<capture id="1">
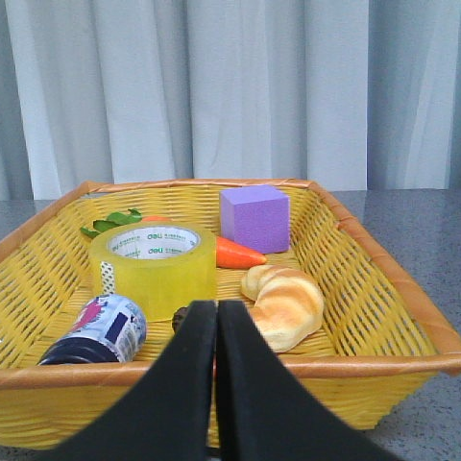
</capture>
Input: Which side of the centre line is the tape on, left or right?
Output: Left
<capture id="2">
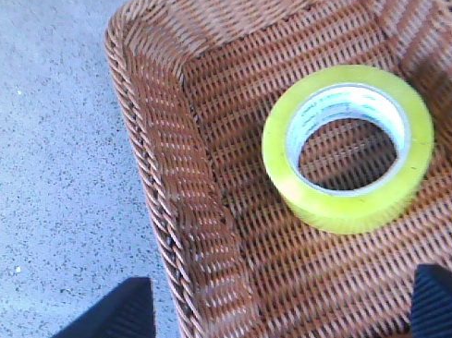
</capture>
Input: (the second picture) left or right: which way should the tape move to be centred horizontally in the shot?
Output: Left
